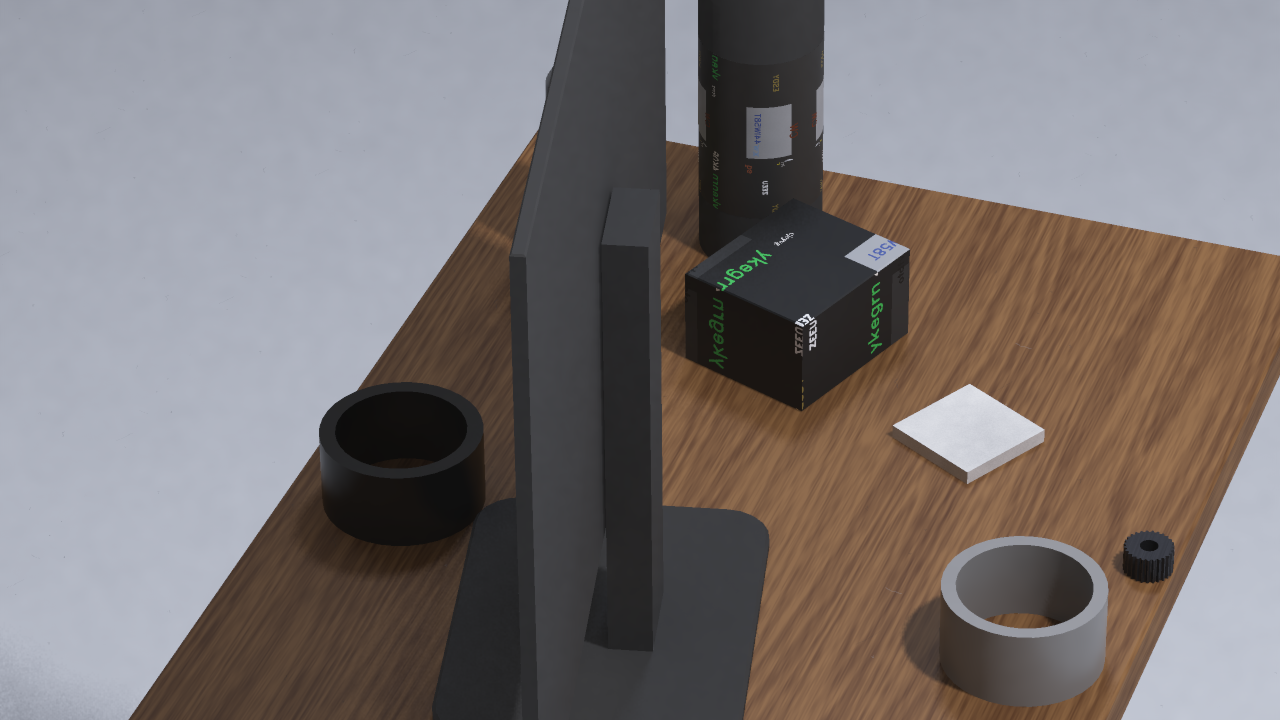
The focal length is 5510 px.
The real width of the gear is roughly 0.03 m.
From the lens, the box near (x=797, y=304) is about 3.23 m away.
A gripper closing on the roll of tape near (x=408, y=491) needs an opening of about 0.09 m.
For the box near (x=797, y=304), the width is 0.13 m.
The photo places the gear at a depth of 3.11 m.
